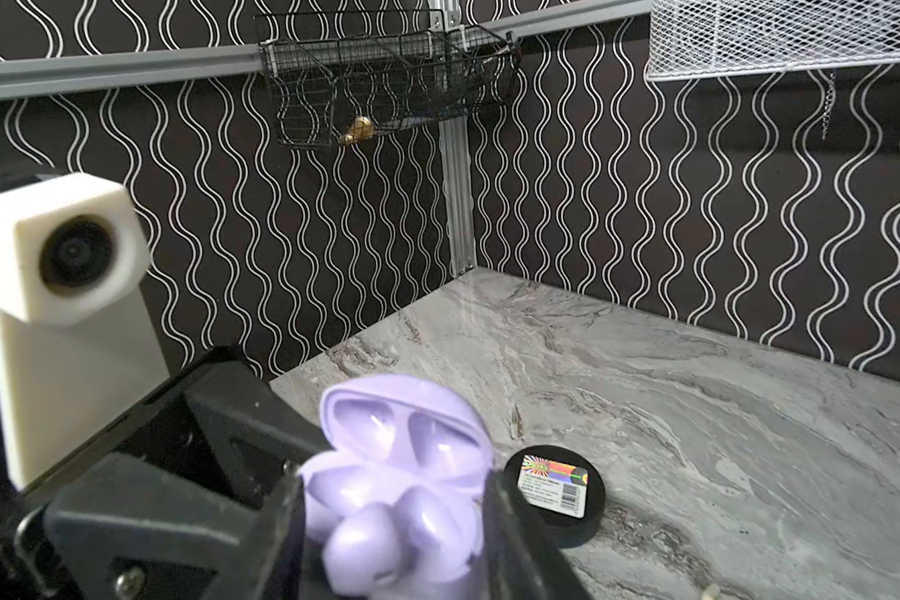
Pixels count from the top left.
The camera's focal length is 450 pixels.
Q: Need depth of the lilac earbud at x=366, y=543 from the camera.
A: The estimated depth of the lilac earbud at x=366, y=543 from the camera is 3.4 inches.
